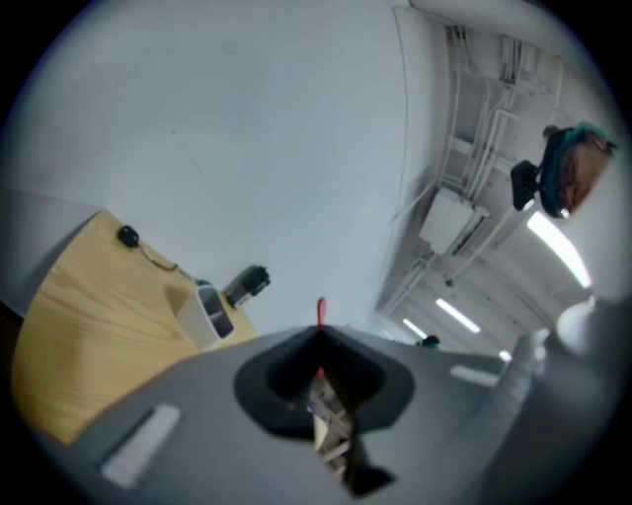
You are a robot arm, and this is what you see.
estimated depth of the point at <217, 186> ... 34.1 centimetres
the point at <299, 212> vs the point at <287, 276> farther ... the point at <287, 276>
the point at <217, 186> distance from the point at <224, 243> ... 18.1 centimetres
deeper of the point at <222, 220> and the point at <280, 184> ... the point at <280, 184>
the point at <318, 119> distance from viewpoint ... 40.7 centimetres
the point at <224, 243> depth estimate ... 44.1 centimetres
